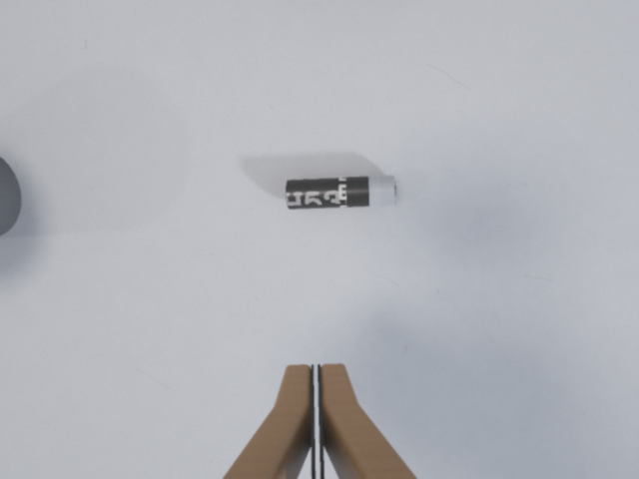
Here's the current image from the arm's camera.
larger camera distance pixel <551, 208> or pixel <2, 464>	pixel <2, 464>
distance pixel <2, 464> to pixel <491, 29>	0.361 m
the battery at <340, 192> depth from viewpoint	0.200 m
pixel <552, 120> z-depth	0.198 m
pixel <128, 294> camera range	0.236 m
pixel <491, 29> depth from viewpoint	0.193 m
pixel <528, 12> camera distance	0.190 m
